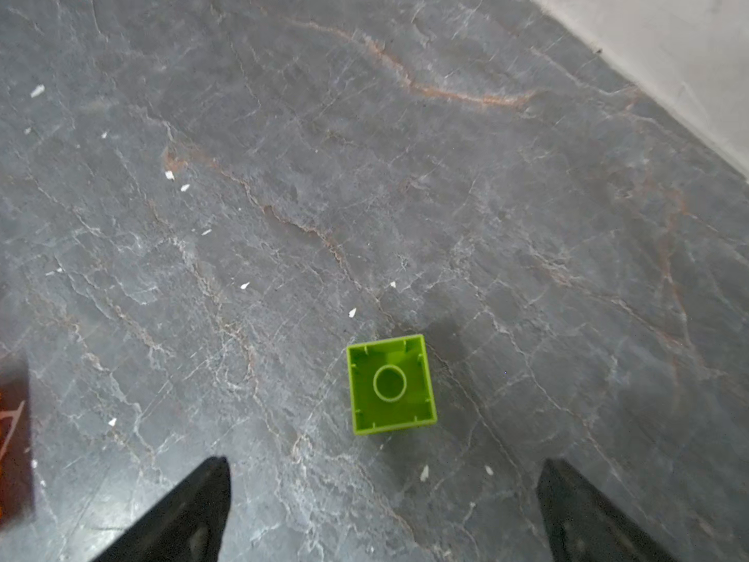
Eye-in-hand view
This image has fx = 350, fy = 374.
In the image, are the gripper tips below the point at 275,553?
No.
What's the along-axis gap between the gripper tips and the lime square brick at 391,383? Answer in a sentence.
The lime square brick at 391,383 lies ahead of the gripper tips, along the gripper axis, by 0.044 metres.
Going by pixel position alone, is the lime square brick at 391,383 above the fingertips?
Yes.
